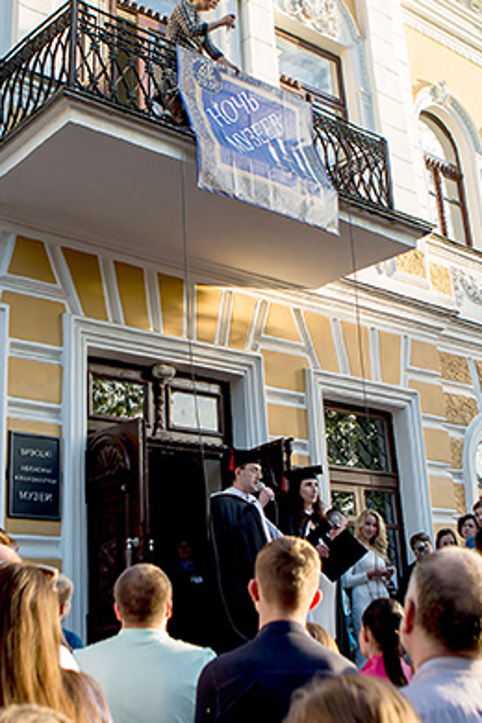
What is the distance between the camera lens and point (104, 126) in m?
8.15

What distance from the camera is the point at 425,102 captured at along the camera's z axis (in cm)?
1484

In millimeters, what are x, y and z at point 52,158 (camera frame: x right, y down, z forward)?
(-1634, -1763, 8364)

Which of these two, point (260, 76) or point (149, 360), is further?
point (260, 76)

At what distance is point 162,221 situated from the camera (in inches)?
376

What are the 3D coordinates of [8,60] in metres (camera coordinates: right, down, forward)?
(-2.17, -2.81, 8.91)

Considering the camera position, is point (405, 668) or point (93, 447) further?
point (93, 447)

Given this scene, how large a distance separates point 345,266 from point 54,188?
368 centimetres

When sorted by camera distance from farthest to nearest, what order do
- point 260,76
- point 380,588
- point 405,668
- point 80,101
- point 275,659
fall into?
point 260,76 → point 380,588 → point 80,101 → point 405,668 → point 275,659

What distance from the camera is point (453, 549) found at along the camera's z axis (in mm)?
2944

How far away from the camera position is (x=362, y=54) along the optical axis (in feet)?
44.8

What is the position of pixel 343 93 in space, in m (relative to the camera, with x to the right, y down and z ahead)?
(1.43, -3.72, 13.49)

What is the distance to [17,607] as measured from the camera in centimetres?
261

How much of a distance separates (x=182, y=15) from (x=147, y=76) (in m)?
0.73

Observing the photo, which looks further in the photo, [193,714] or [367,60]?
[367,60]

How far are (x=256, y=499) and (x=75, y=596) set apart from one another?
2109 mm

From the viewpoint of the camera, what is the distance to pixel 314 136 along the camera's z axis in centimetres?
1047

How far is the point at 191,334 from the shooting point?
1023 cm

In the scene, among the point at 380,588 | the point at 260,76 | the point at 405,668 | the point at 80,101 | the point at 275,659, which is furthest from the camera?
the point at 260,76

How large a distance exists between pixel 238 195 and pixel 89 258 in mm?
1652

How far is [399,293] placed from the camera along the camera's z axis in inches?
494

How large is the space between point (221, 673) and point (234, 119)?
6941 mm

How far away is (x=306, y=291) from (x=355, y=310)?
0.80 m
